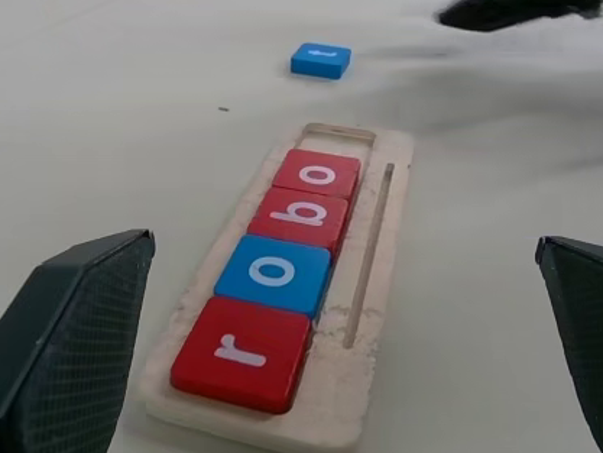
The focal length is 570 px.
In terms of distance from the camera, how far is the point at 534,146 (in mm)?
265

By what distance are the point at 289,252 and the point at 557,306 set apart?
0.293 feet

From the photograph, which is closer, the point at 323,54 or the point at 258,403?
the point at 258,403

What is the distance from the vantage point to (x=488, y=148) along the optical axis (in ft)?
0.861

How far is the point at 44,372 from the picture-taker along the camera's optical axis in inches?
2.44

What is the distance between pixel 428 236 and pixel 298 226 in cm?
5.2

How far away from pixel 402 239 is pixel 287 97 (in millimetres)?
127

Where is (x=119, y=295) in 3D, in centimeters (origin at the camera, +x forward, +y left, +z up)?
(8.5, 2.7, -1.0)

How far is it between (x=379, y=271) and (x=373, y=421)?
48 millimetres

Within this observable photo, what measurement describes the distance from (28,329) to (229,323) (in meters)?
0.086

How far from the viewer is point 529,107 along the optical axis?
0.964 ft

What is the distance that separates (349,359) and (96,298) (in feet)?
0.282

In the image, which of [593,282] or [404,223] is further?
[404,223]

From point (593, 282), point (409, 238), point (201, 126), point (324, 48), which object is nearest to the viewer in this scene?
point (593, 282)

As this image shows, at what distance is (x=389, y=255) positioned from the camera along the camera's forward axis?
18.3 cm

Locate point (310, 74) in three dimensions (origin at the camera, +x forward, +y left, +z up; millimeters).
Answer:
(325, -5, 87)

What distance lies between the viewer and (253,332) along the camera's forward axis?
14.7cm

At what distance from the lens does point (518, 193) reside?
0.764 feet

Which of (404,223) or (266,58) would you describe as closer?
(404,223)

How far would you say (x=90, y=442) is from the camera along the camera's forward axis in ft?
0.241

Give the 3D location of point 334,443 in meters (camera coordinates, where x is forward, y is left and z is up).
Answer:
(0.129, -0.008, -0.049)

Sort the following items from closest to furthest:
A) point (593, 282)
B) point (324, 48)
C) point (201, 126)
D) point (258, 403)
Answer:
point (593, 282) < point (258, 403) < point (201, 126) < point (324, 48)

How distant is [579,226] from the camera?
0.216m
